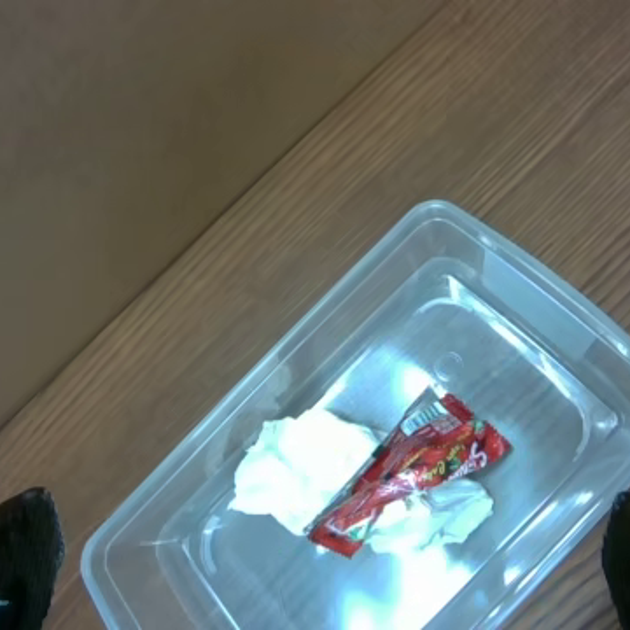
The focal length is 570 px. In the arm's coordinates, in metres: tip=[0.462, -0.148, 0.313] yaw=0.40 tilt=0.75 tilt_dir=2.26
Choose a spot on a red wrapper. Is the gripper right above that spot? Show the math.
Red wrapper: at (441, 445)
Spot straight below the gripper: (446, 490)
Error right in the image: about 0.000 m
Error up in the image: about 0.027 m
Image right, in the arm's axes = (cos(yaw), sin(yaw)) = (cos(0.40), sin(0.40)) = (0.921, 0.389)
Image up, in the arm's axes = (-sin(yaw), cos(yaw)) = (-0.389, 0.921)
Move = error right * image right + error up * image up = 0.000 * (0.921, 0.389) + 0.027 * (-0.389, 0.921) = (-0.011, 0.025) m
Target = tip + move = (0.462, -0.148) + (-0.011, 0.025) = (0.451, -0.123) m
Distance to move = sqrt((-0.011)^2 + 0.025^2) = 0.027 m
Lined up (within 0.02 m)? 0.027 >= 0.02, so no
